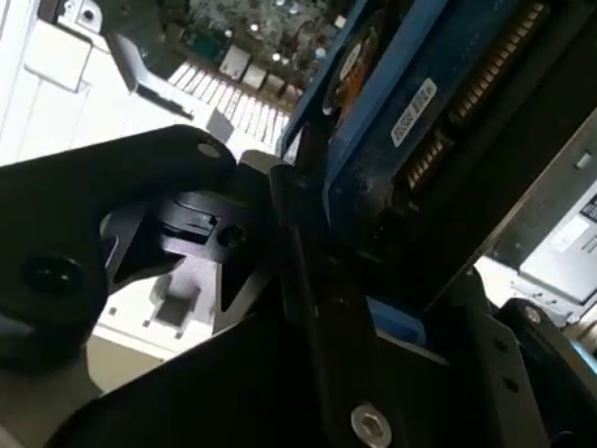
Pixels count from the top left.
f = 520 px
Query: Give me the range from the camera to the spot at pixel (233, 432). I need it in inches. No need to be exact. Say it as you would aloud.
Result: three inches
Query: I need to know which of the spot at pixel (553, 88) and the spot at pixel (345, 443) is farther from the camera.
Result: the spot at pixel (553, 88)
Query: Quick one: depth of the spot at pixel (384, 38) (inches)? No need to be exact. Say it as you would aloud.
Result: six inches
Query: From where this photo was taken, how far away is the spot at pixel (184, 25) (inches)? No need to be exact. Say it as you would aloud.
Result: seventeen inches
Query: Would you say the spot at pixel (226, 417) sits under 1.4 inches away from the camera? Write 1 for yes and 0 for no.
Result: 0
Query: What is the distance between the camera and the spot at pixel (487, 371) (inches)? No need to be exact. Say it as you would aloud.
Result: three inches
